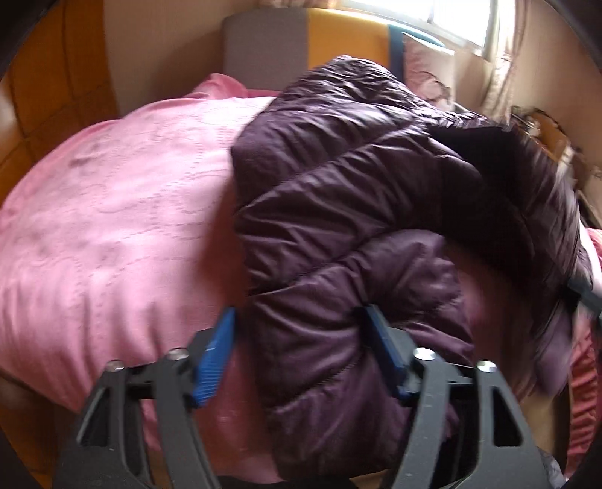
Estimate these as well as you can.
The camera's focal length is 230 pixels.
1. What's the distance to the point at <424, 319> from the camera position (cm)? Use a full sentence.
Seen from the camera, the point at <424, 319> lies at a depth of 11.0 cm.
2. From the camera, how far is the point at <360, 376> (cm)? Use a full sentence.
Seen from the camera, the point at <360, 376> lies at a depth of 10.0 cm.
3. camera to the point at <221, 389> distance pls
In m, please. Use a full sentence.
From where the picture was taken, the point at <221, 389> is about 0.104 m away.
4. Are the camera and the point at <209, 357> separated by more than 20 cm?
no
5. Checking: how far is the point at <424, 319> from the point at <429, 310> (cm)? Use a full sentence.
distance from the point at <424, 319> to the point at <429, 310> is roughly 0.6 cm
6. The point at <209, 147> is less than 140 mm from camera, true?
no
